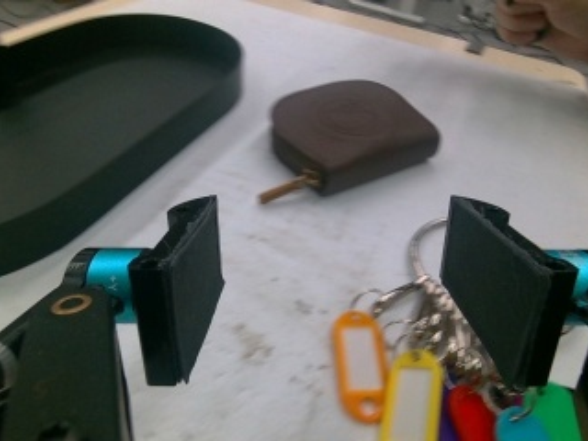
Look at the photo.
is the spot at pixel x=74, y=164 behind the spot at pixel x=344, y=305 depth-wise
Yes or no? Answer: Yes.
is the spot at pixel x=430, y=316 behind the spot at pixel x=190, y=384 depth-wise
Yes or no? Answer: Yes.
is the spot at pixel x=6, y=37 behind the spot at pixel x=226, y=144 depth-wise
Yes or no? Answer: Yes.
